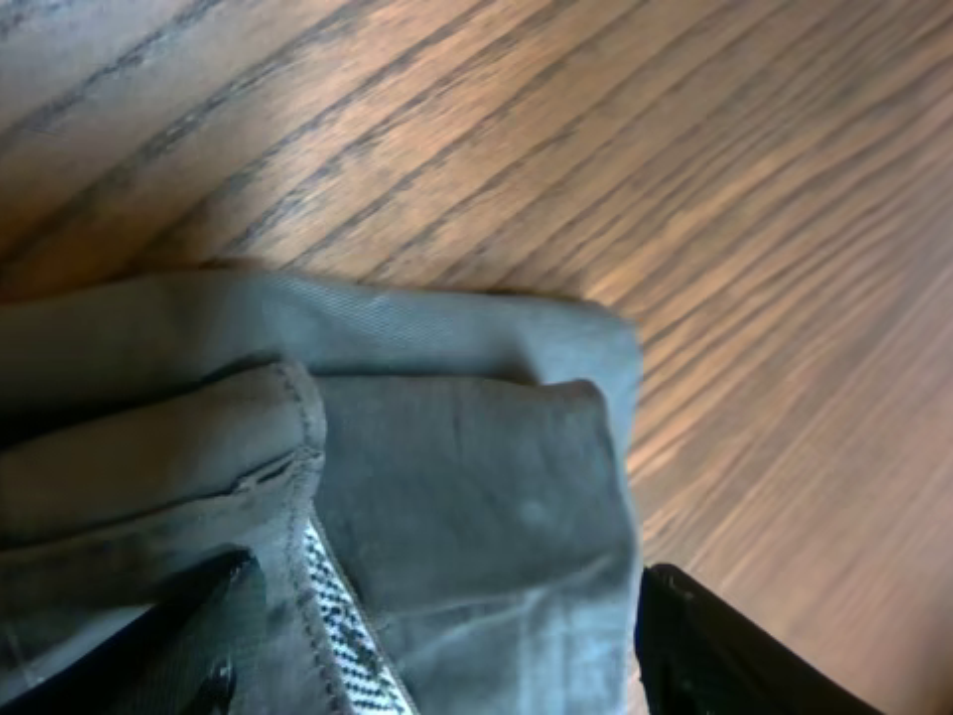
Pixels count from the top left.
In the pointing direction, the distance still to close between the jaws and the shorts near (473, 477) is 2.4cm.
